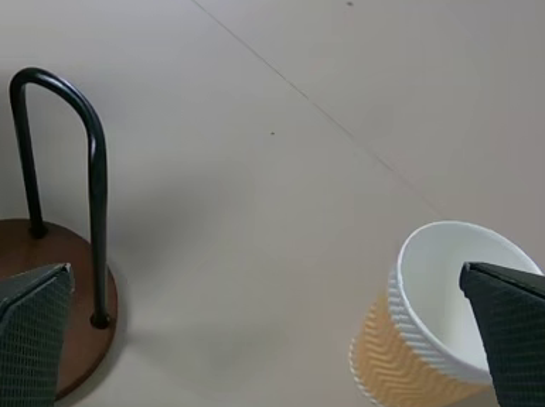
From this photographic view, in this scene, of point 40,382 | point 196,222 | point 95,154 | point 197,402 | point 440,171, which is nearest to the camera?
point 40,382

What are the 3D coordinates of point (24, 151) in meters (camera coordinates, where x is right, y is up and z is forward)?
(-0.113, 0.024, 0.245)

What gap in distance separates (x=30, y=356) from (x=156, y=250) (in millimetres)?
232

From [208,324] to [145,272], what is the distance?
0.147 ft

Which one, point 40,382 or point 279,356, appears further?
point 279,356

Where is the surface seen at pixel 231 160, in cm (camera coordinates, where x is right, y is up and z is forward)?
(-2.7, 2.8, 36.2)

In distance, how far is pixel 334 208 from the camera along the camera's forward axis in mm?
360

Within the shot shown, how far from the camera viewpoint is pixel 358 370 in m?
0.291

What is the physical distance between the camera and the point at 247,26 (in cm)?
45.6

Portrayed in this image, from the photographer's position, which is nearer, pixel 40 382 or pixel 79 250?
pixel 40 382

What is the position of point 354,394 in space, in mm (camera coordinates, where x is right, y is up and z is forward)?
(42, -98, 290)

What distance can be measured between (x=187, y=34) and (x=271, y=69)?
0.071 metres

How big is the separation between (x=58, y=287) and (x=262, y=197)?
26.1cm

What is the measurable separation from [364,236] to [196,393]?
145 millimetres

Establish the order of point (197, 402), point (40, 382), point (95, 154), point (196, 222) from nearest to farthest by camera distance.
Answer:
point (40, 382) < point (95, 154) < point (197, 402) < point (196, 222)

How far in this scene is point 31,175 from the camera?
256 mm

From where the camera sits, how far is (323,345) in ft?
0.991

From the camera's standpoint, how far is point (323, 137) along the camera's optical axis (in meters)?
0.396

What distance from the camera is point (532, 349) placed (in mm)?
86

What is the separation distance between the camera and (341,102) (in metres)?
0.424

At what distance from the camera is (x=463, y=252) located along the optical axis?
0.872ft

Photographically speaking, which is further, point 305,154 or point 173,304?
point 305,154

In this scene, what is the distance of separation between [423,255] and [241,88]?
0.206 metres
